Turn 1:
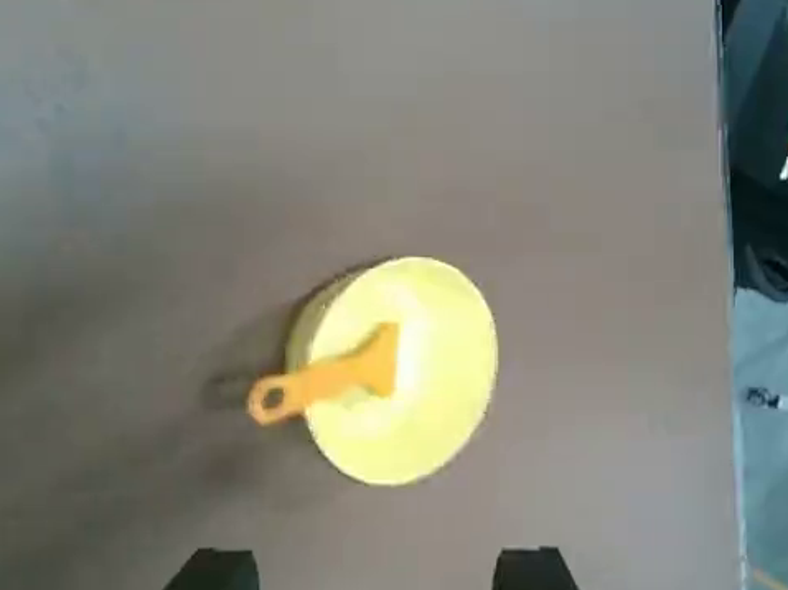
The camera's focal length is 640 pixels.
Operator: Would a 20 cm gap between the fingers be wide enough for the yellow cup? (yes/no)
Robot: yes
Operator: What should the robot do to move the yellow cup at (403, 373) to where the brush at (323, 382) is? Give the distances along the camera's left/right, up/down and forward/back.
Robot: left: 3.5 cm, down: 0.4 cm, back: 7.5 cm
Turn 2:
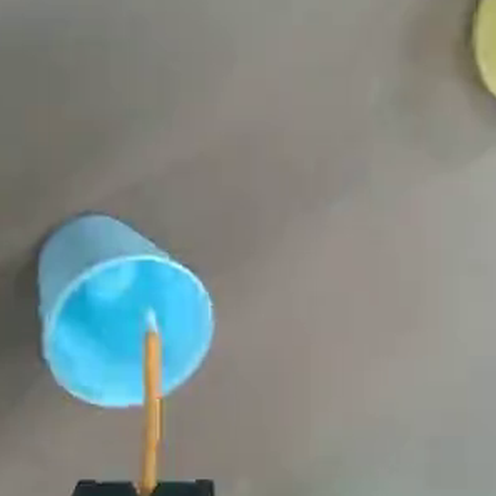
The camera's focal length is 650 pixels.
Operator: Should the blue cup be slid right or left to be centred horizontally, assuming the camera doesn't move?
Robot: right
